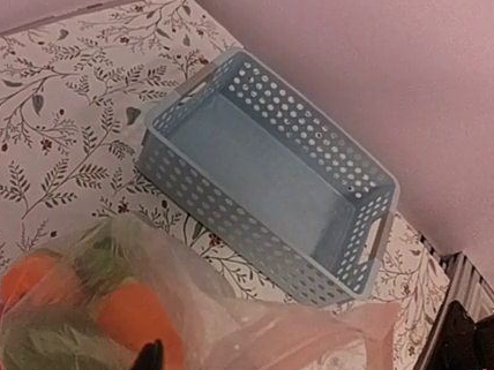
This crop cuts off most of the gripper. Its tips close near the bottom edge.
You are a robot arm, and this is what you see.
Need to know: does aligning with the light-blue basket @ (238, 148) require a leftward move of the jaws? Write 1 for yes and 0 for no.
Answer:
0
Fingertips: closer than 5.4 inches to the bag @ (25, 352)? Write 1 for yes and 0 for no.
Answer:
0
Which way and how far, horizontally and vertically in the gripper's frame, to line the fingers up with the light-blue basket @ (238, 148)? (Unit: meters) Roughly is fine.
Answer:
Right: 0.06 meters, then down: 0.12 meters
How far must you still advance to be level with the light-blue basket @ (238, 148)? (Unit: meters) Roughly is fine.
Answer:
Approx. 0.41 meters
